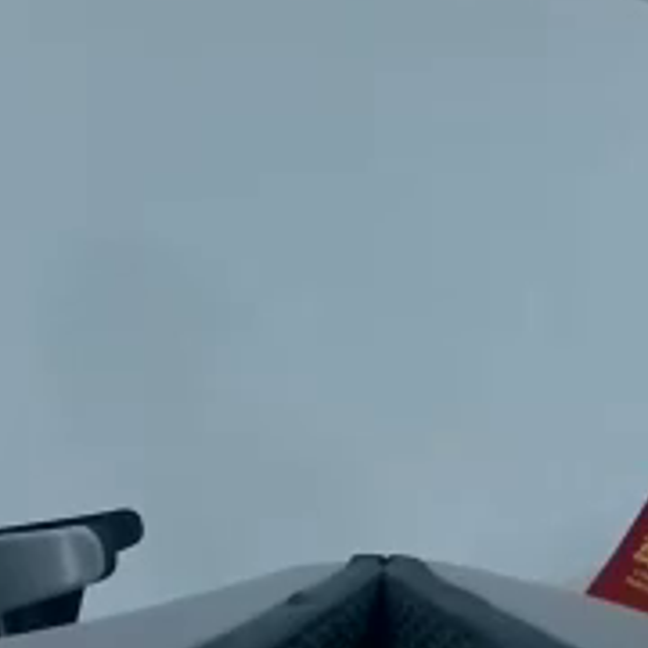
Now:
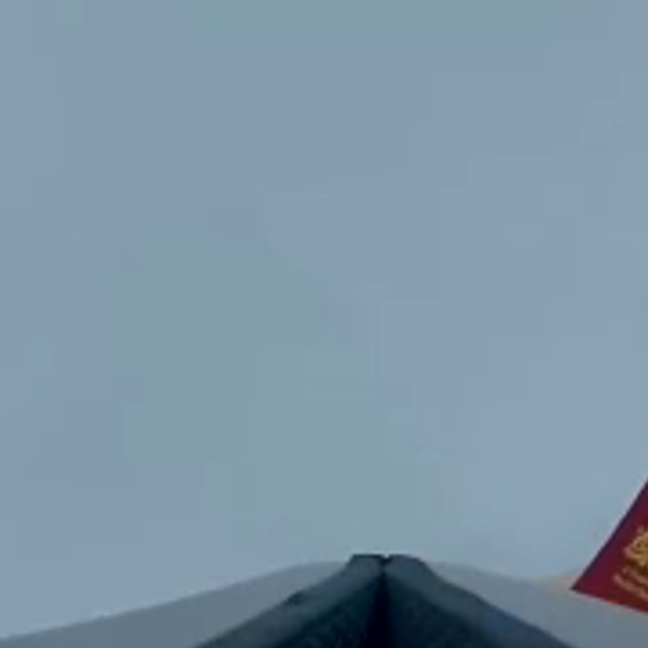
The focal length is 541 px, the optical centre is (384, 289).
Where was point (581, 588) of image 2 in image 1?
[593, 591]
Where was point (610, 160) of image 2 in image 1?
[604, 202]
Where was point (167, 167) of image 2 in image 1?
[204, 196]
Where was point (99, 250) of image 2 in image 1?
[137, 273]
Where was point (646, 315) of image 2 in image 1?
[632, 345]
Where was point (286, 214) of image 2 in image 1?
[316, 245]
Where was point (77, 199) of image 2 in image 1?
[116, 223]
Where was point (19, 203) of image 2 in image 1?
[58, 224]
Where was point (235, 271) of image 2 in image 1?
[268, 299]
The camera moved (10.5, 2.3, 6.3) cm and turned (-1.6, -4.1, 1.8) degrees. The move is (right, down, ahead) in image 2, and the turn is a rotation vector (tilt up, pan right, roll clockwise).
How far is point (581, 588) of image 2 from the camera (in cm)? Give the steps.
Match in image 1: (593, 591)
Lens distortion: too large to triangulate
Estimated depth ≈ 55.3 cm
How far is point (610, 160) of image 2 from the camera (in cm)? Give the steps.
Match in image 1: (604, 202)
Lens distortion: too large to triangulate
Estimated depth ≈ 109.4 cm
